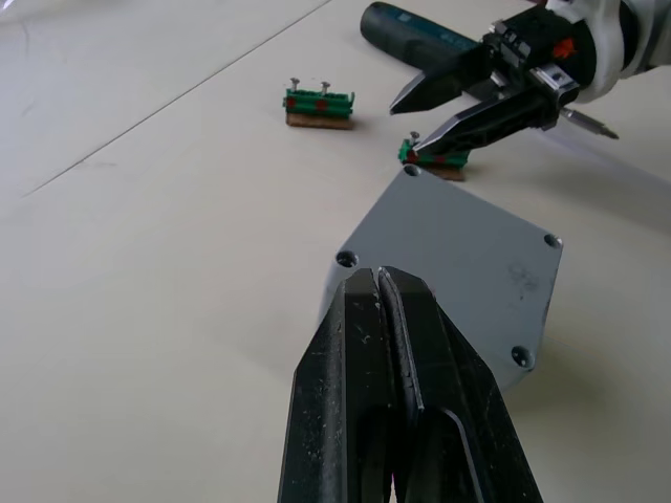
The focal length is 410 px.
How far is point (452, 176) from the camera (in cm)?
27.3
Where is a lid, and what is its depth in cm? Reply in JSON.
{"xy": [461, 263], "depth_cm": 15.8}
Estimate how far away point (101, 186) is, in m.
0.227
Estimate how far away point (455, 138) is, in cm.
23.9
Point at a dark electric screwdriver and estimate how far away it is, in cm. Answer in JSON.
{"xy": [418, 37], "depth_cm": 34.6}
